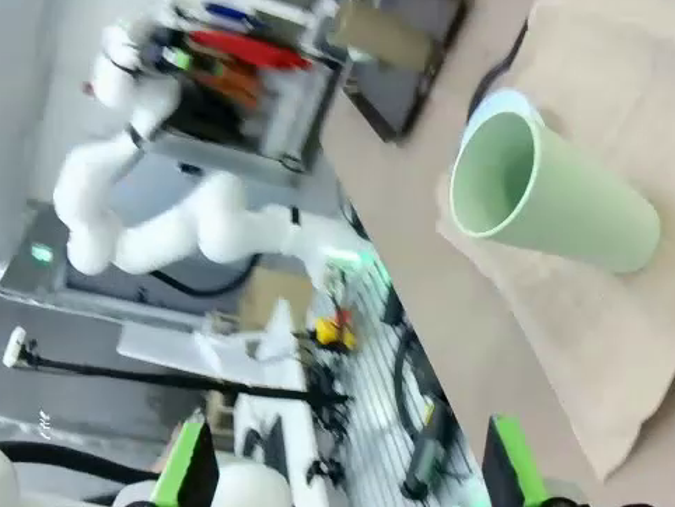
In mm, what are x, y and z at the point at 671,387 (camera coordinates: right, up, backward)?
(242, -93, -304)

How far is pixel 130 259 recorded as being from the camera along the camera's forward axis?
1080 mm

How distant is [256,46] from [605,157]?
12.787 feet

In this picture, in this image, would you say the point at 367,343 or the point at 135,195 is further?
the point at 135,195

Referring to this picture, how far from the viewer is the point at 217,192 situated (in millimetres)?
1080

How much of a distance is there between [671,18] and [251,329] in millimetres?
3039

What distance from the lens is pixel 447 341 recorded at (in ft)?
1.940

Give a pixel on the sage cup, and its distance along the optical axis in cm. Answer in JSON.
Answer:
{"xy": [559, 205], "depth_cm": 28.5}

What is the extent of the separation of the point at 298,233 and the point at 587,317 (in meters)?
0.815

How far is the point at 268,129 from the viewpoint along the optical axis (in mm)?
4521

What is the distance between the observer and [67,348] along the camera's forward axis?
337.6cm

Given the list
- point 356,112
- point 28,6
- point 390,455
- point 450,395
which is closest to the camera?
point 450,395

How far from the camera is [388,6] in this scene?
1.008m

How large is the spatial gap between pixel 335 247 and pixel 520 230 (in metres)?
0.882

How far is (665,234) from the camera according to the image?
33.3 cm

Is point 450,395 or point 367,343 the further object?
point 367,343

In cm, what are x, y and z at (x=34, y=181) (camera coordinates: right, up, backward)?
(-282.4, 71.7, -414.6)

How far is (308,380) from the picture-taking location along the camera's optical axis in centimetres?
125.8
